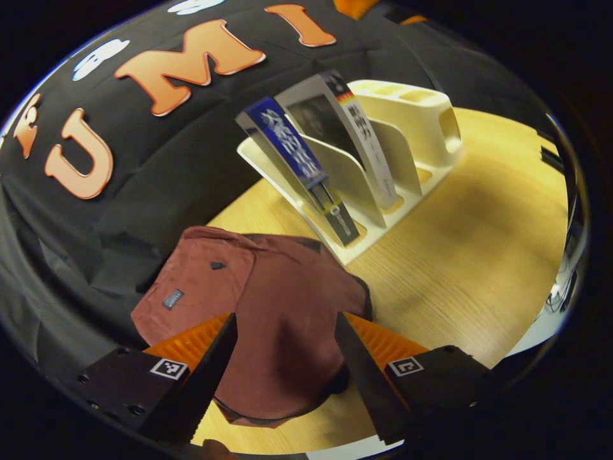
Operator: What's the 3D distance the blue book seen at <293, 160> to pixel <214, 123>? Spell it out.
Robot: Nineteen inches
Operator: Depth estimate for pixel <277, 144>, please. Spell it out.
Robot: Seven inches
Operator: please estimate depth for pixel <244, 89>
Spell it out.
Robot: Eighteen inches
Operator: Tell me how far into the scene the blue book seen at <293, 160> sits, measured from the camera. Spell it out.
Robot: Seven inches
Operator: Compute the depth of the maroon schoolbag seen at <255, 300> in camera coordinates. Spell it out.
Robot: Ten inches
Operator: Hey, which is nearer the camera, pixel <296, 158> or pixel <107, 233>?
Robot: Pixel <296, 158>
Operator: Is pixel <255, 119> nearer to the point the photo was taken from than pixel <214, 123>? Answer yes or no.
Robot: Yes
